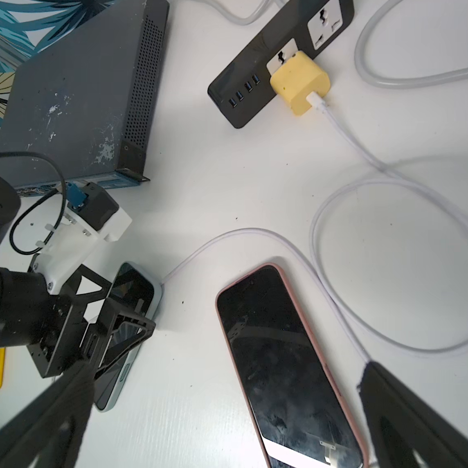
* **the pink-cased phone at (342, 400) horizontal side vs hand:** right
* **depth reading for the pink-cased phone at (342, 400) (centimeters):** 19.8
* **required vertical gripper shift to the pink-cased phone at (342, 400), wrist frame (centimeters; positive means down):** +11.0
